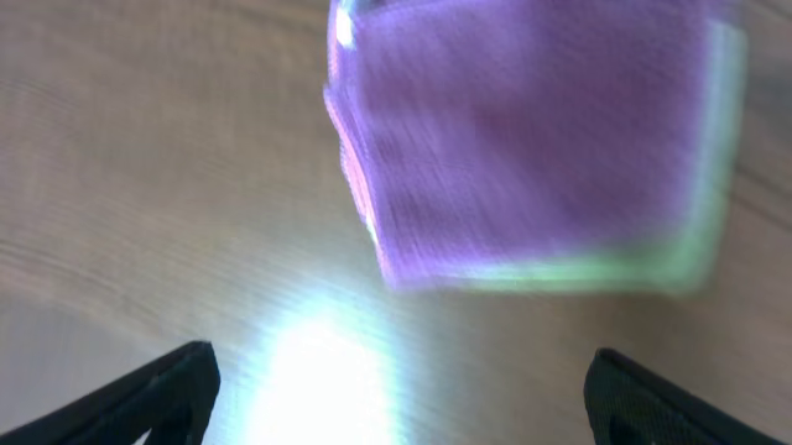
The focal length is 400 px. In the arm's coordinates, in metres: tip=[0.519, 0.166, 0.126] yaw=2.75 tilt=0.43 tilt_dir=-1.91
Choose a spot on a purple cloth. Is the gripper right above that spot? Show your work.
Purple cloth: at (515, 105)
Going straight down, the gripper lands at: (402, 274)
Offset right in the image ~ 0.057 m
Offset up in the image ~ 0.092 m
Image right, in the arm's axes = (cos(yaw), sin(yaw)) = (cos(2.75), sin(2.75)) = (-0.924, 0.382)
Image up, in the arm's axes = (-sin(yaw), cos(yaw)) = (-0.382, -0.924)
Move = offset right * image right + offset up * image up = 0.057 * (-0.924, 0.382) + 0.092 * (-0.382, -0.924) = (-0.088, -0.063) m
New position = tip + move = (0.519, 0.166) + (-0.088, -0.063) = (0.431, 0.103) m
Distance to move = sqrt((-0.088)**2 + (-0.063)**2) = 0.108 m
Lined up (within 0.02 m)? 0.108 >= 0.02, so no
